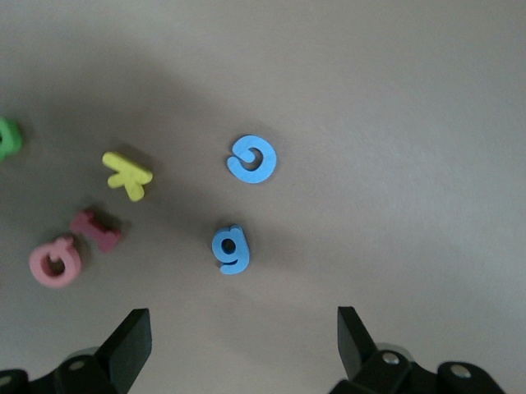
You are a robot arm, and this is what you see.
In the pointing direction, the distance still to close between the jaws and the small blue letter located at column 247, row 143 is 60 mm.
